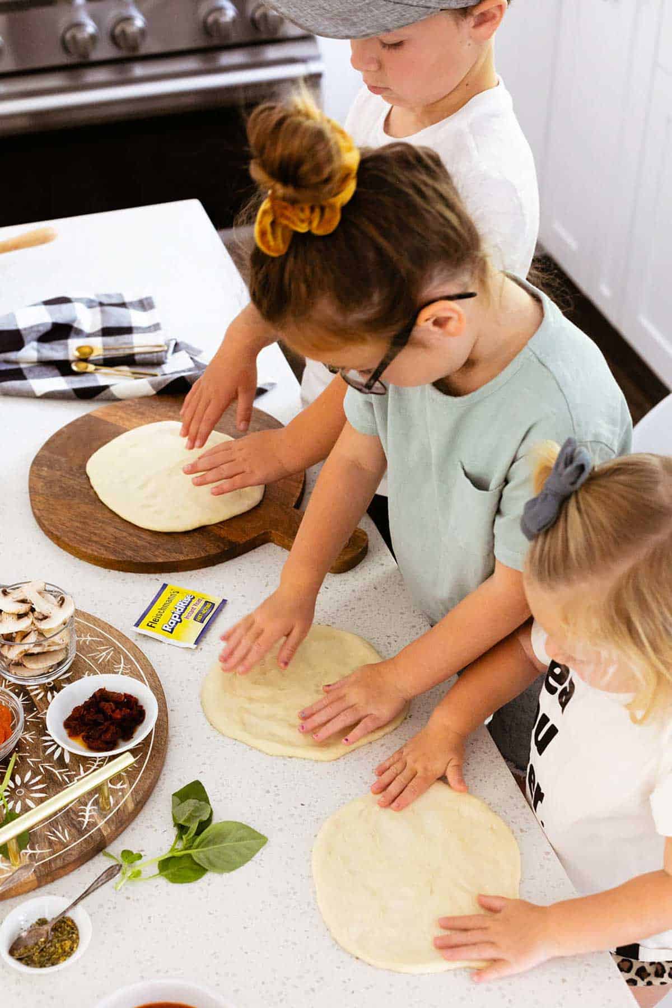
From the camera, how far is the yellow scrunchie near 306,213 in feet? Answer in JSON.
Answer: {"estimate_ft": 3.9}
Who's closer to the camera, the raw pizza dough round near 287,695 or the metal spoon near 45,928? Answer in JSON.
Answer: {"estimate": "metal spoon"}
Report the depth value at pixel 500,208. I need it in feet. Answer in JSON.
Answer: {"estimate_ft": 4.9}
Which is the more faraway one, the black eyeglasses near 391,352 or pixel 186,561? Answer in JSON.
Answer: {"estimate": "pixel 186,561"}
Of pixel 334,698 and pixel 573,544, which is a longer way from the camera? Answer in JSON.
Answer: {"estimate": "pixel 334,698"}
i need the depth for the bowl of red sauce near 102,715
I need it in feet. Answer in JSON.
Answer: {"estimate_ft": 4.6}
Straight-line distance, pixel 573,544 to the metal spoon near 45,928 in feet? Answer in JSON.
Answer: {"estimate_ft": 1.7}
